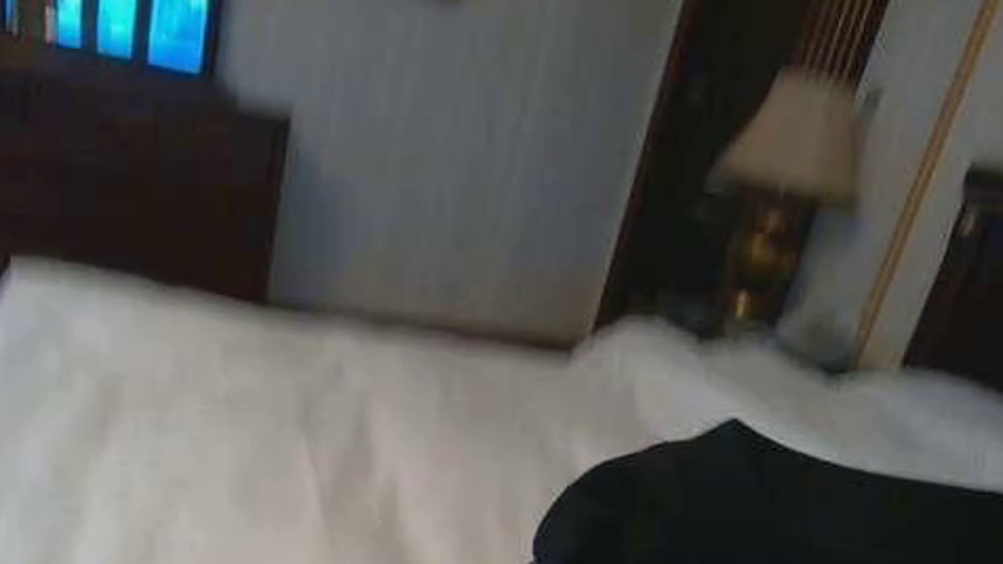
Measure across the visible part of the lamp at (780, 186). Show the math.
Physical size ≈ 61.9 cm
Edge pixels: (725, 273), (846, 85)
Size in pixels = √((846 - 725)² + (273 - 85)²) = 224 px
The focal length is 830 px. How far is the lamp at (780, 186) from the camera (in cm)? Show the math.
Distance = focal length × physical size / size in pixels = 830 × 61.9 / 224 = 229.4 cm
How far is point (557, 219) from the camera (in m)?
3.646
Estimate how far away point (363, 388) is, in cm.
120.4
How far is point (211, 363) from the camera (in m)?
1.154
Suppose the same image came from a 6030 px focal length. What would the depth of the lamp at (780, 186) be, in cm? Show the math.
Distance = focal length × physical size / size in pixels = 6030 × 61.9 / 224 = 1666.3 cm
